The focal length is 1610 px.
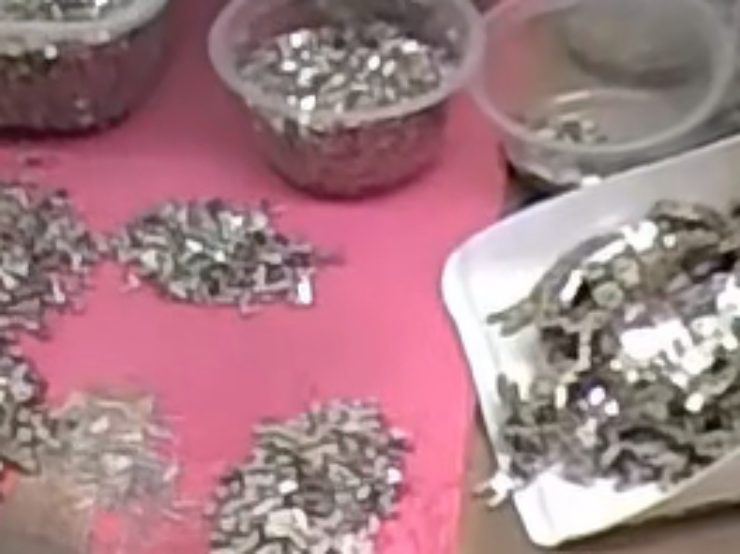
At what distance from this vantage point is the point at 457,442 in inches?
23.72

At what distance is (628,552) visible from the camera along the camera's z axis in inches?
22.49

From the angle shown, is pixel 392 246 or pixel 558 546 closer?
pixel 558 546

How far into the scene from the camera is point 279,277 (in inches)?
25.98

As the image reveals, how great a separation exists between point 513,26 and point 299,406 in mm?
237

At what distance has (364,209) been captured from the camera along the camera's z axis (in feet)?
2.278

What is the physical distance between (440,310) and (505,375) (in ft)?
0.139

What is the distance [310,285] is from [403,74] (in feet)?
0.373

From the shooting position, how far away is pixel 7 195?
0.690 m

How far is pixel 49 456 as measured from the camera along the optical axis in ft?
1.937

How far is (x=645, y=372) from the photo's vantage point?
0.597m

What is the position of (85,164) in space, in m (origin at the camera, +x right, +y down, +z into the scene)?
(-0.129, -0.051, 0.727)

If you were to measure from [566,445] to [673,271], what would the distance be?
0.082 meters

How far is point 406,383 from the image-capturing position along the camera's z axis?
0.616m

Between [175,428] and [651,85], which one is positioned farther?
[651,85]

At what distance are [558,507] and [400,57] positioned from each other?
233 mm

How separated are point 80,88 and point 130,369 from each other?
0.495ft

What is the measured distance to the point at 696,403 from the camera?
588mm

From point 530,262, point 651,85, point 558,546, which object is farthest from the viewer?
point 651,85

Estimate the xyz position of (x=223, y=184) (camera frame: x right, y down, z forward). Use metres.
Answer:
(-0.065, -0.041, 0.708)

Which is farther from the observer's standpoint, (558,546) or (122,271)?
(122,271)

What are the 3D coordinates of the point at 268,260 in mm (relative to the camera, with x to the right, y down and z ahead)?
(-42, -7, 666)

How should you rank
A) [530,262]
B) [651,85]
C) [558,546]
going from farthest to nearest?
[651,85], [530,262], [558,546]
